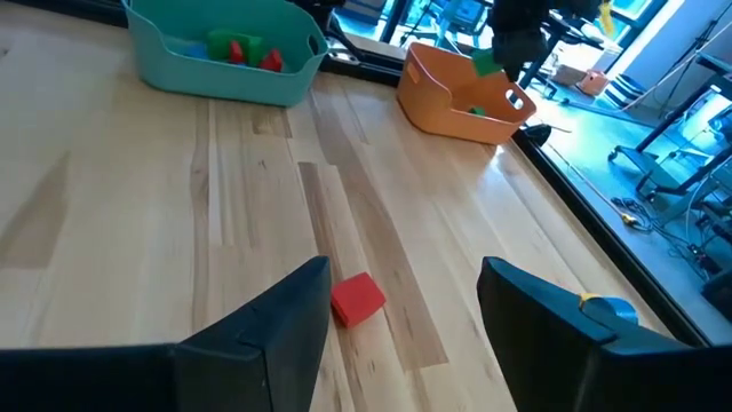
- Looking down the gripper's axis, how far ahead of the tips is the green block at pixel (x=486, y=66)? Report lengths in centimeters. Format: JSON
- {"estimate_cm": 34.7}
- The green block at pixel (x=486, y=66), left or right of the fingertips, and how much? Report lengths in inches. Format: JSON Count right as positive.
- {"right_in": 4.5}
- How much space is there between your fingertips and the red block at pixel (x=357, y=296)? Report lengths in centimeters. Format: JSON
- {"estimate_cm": 18.0}
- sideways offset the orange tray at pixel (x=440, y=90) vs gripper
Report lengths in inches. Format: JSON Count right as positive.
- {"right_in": 3.1}
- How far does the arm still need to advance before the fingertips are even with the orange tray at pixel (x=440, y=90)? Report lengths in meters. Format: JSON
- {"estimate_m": 0.422}
